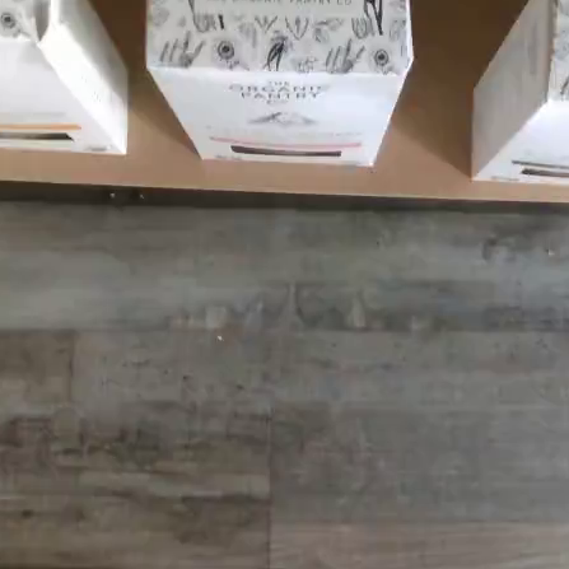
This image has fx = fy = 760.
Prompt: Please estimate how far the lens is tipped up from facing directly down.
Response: 7 deg.

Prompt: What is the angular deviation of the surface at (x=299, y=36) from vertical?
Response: 78 deg.

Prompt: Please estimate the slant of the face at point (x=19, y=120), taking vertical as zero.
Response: 0 deg.

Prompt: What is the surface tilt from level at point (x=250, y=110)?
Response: 89 deg.

